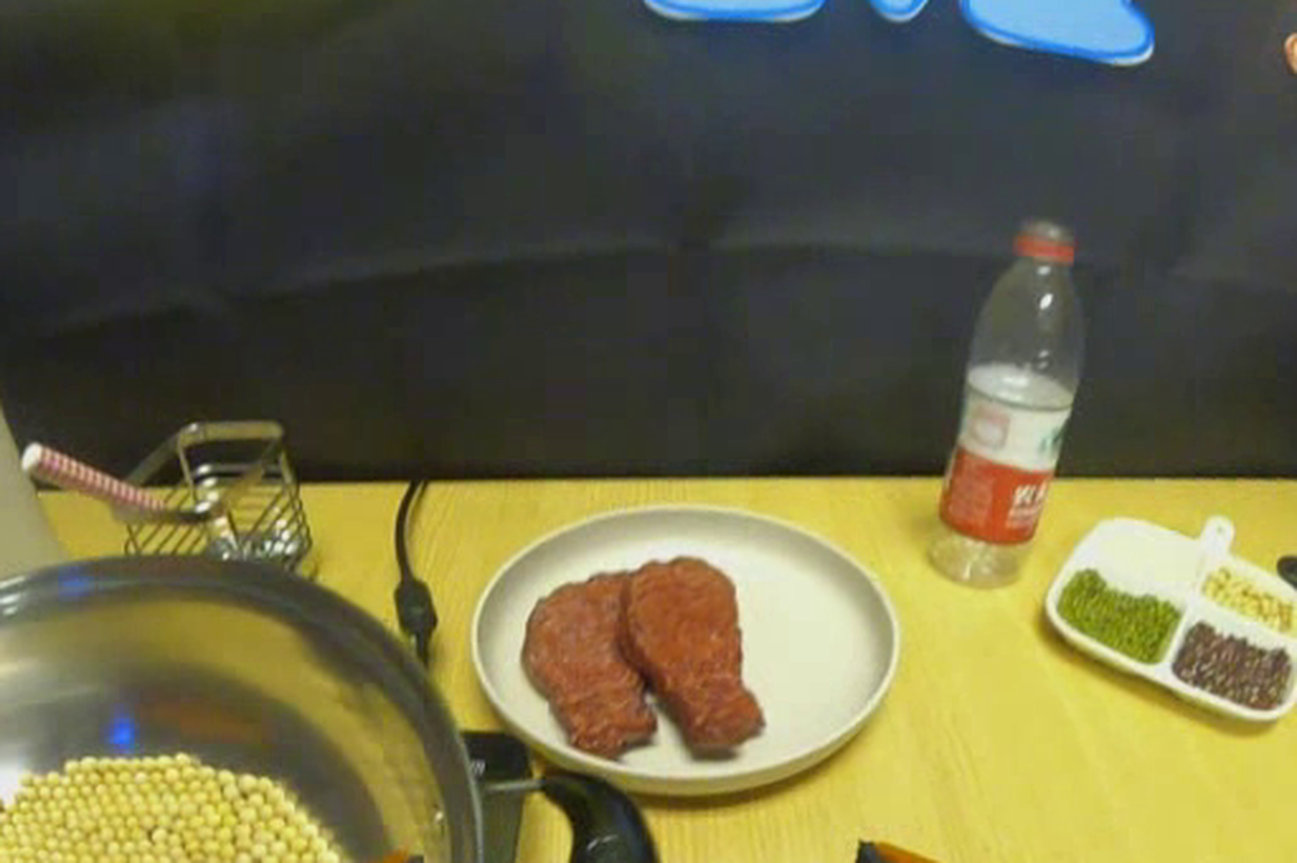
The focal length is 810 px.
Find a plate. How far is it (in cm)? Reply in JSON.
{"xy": [813, 600], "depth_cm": 42.1}
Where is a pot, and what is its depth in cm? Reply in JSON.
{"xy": [112, 656], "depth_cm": 24.8}
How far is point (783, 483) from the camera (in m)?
0.540
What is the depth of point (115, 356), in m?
0.506
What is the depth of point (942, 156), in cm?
43.3
